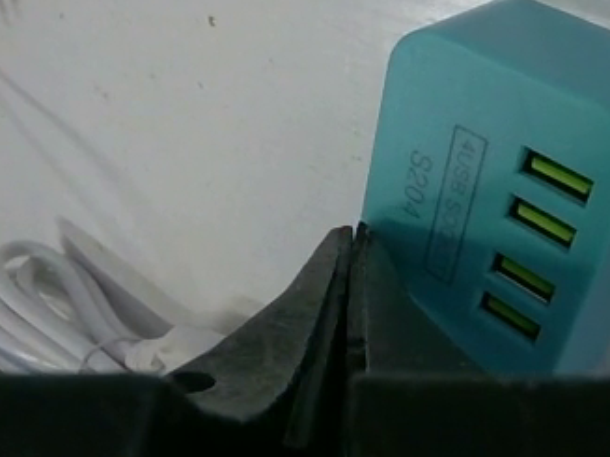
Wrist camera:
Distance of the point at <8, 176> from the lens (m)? 0.365 meters
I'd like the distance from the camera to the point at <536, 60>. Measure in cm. 11.1 centimeters
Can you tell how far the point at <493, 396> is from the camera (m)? 0.033 meters
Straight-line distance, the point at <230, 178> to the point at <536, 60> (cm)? 13.6 centimeters
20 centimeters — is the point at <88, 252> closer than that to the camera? No
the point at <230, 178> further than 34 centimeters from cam No
